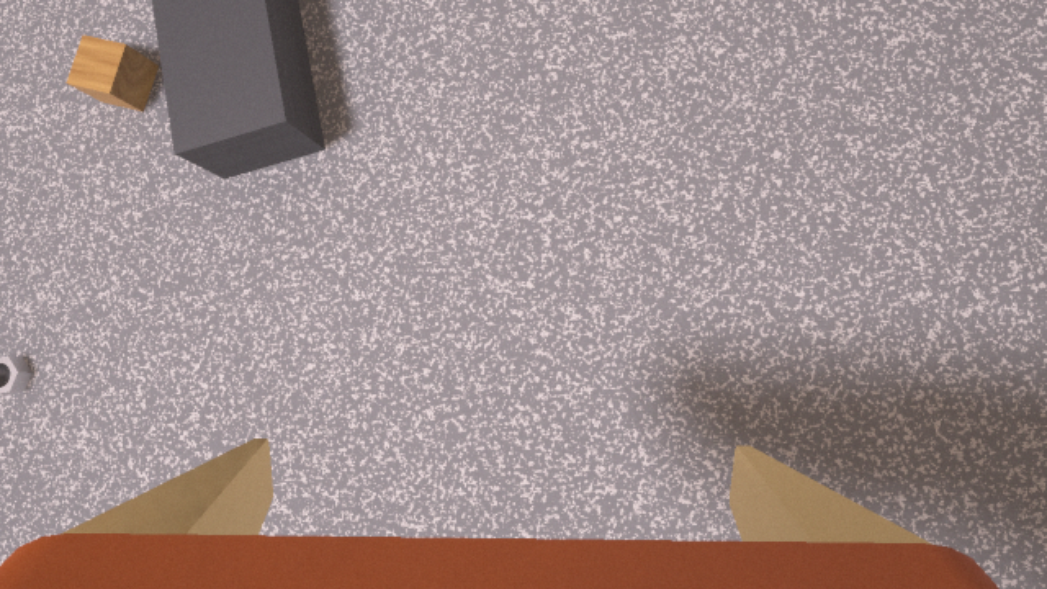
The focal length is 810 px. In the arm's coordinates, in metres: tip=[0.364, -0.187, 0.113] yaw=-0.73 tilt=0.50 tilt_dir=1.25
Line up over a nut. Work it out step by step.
Nut: pixel (17, 375)
Going straight down, the gripper lands at: (588, 440)
Error right in the image ≈ -0.254 m
Error up in the image ≈ 0.024 m
Image right, in the arm's axes = (cos(yaw), sin(yaw)) = (cos(-0.73), sin(-0.73)) = (0.745, -0.667)
Image up, in the arm's axes = (-sin(yaw), cos(yaw)) = (0.667, 0.745)
Move = error right × image right + error up × image up = -0.254 × (0.745, -0.667) + 0.024 × (0.667, 0.745) = (-0.173, 0.187) m
Target = tip + move = (0.364, -0.187) + (-0.173, 0.187) = (0.191, 0.000) m
Length of the move = √((-0.173)² + 0.187²) = 0.255 m
Already lined up (within 0.02 m)? 0.255 ≥ 0.02, so no
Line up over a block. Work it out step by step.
Block: pixel (238, 82)
Going straight down, the gripper lands at: (588, 440)
Error right in the image ≈ -0.138 m
Error up in the image ≈ 0.141 m
Image right, in the arm's axes = (cos(yaw), sin(yaw)) = (cos(-0.73), sin(-0.73)) = (0.745, -0.667)
Image up, in the arm's axes = (-sin(yaw), cos(yaw)) = (0.667, 0.745)
Move = error right × image right + error up × image up = -0.138 × (0.745, -0.667) + 0.141 × (0.667, 0.745) = (-0.009, 0.197) m
Target = tip + move = (0.364, -0.187) + (-0.009, 0.197) = (0.355, 0.010) m
Length of the move = √((-0.009)² + 0.197²) = 0.197 m
Already lined up (within 0.02 m)? 0.197 ≥ 0.02, so no
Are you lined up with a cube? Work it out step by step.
Cube: pixel (112, 72)
Going straight down, the gripper lands at: (588, 440)
Error right in the image ≈ -0.206 m
Error up in the image ≈ 0.155 m
Image right, in the arm's axes = (cos(yaw), sin(yaw)) = (cos(-0.73), sin(-0.73)) = (0.745, -0.667)
Image up, in the arm's axes = (-sin(yaw), cos(yaw)) = (0.667, 0.745)
Move = error right × image right + error up × image up = -0.206 × (0.745, -0.667) + 0.155 × (0.667, 0.745) = (-0.050, 0.253) m
Target = tip + move = (0.364, -0.187) + (-0.050, 0.253) = (0.314, 0.066) m
Length of the move = √((-0.050)² + 0.253²) = 0.258 m
Lined up (within 0.02 m)? 0.258 ≥ 0.02, so no
